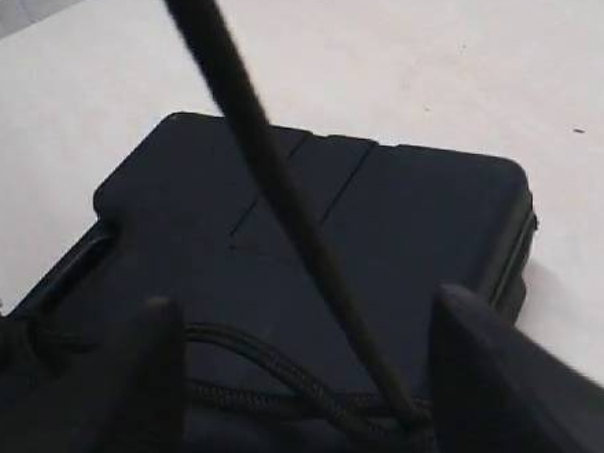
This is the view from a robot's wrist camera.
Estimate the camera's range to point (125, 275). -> Approx. 30.4 centimeters
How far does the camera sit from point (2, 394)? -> Approx. 27.3 centimeters
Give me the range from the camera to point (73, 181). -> Approx. 47.9 centimeters
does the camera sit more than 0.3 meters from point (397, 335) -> Nope
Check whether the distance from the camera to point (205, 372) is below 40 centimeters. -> Yep
